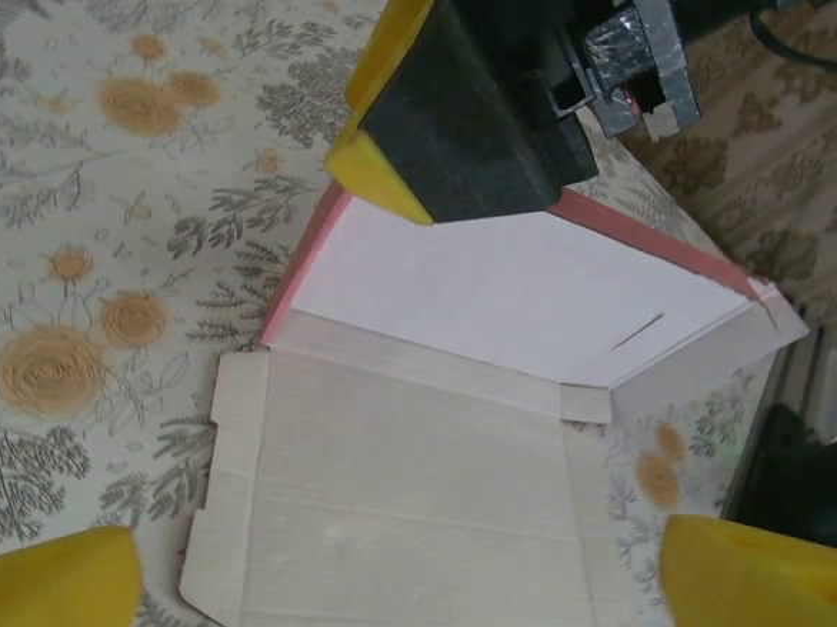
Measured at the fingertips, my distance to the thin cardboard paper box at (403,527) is 18.3 cm.
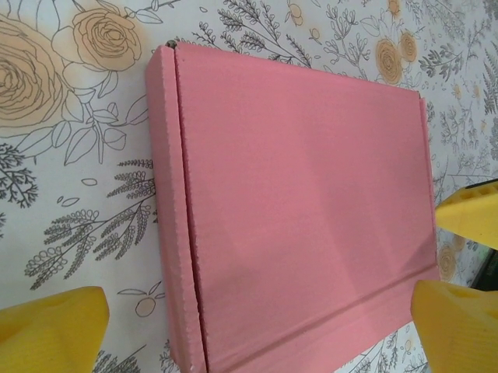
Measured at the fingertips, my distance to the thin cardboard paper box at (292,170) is 7.1 cm.
